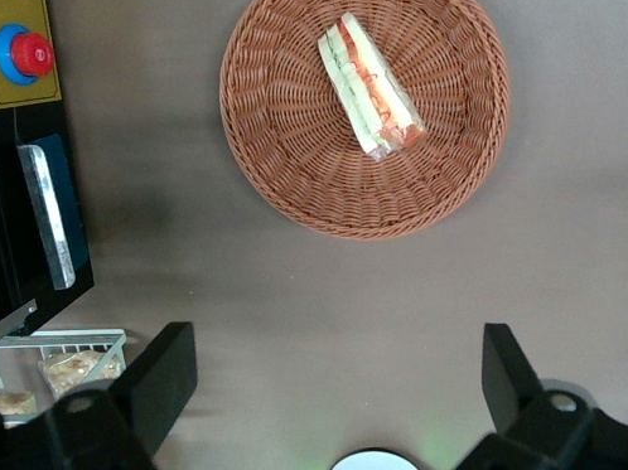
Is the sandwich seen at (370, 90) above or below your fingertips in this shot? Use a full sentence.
In the shot, the sandwich seen at (370, 90) is above the fingertips.
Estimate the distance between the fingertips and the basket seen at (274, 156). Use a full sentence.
The basket seen at (274, 156) is located 40.3 cm from the end effector's fingertips.
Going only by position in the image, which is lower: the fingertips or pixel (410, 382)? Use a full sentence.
Pixel (410, 382) is lower in the image.
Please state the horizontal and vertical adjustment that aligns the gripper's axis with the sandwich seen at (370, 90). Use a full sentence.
The sideways and vertical offset from the gripper's axis to the sandwich seen at (370, 90) is 0.6 cm right and 8.1 cm up.
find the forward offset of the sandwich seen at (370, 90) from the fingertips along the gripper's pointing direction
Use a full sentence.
The forward distance from the fingertips along the tool axis to the sandwich seen at (370, 90) is 29.7 cm.
